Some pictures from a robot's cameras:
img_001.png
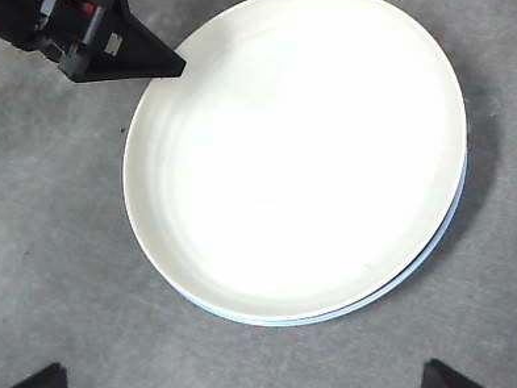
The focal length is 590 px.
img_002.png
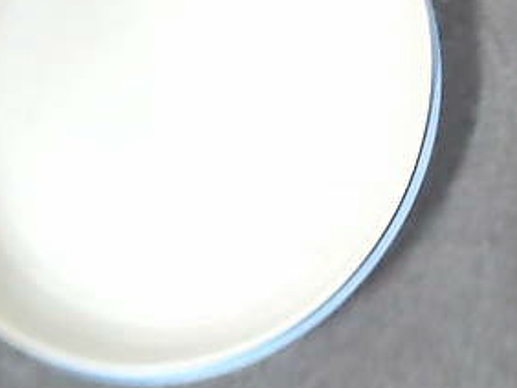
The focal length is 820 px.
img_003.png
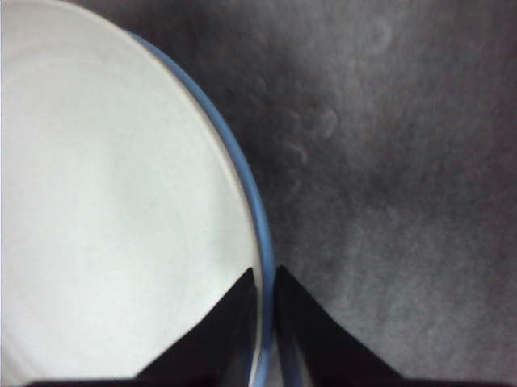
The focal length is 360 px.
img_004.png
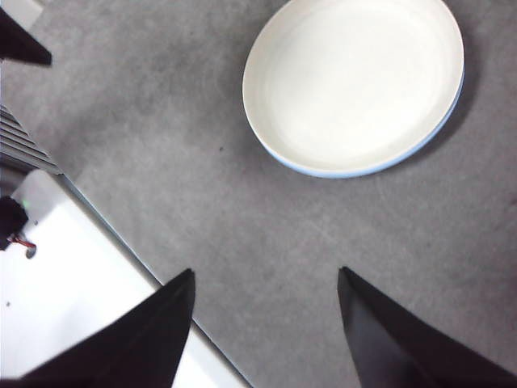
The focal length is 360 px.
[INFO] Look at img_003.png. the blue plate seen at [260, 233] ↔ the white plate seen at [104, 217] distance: 8.4 centimetres
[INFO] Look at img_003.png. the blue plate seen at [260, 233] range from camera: 11.0 centimetres
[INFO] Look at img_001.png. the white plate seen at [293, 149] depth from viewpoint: 37.9 centimetres
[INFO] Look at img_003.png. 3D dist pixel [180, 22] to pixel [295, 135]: 8.8 centimetres
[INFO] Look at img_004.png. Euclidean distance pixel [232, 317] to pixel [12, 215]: 32.5 centimetres
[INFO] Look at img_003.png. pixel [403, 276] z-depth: 16.0 centimetres
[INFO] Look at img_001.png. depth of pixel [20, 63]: 48.7 centimetres
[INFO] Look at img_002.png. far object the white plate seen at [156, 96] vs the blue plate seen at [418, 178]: the white plate
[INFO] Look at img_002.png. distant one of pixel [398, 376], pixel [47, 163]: pixel [47, 163]
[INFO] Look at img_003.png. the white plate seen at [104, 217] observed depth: 16.0 centimetres
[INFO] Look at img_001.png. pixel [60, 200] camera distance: 41.9 centimetres
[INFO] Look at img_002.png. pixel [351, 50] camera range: 30.2 centimetres
